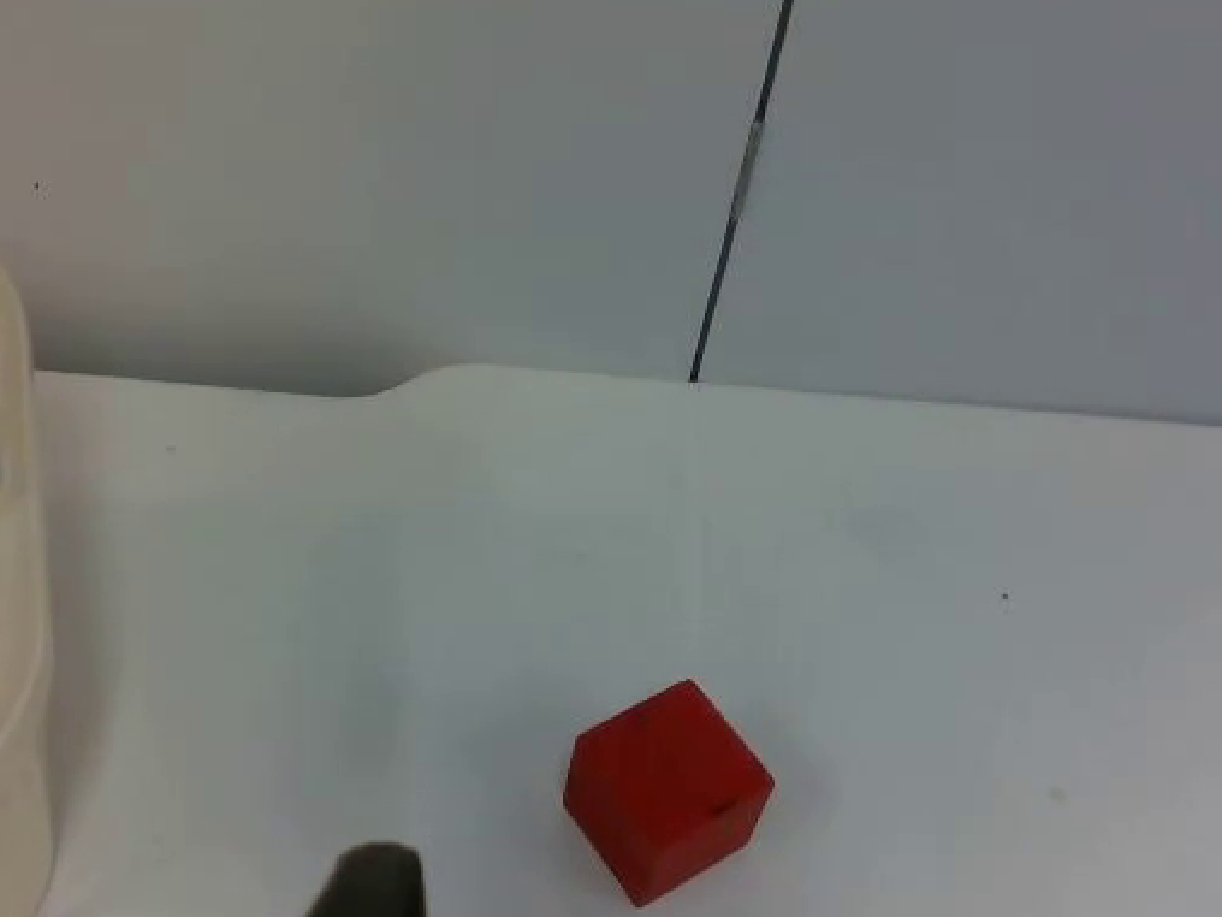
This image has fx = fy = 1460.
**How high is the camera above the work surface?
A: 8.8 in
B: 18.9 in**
B

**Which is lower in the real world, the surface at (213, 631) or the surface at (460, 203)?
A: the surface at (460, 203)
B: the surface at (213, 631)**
B

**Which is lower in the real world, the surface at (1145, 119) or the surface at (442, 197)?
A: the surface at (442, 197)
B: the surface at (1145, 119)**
A

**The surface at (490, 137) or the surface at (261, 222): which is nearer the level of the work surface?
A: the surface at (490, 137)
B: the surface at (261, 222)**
B

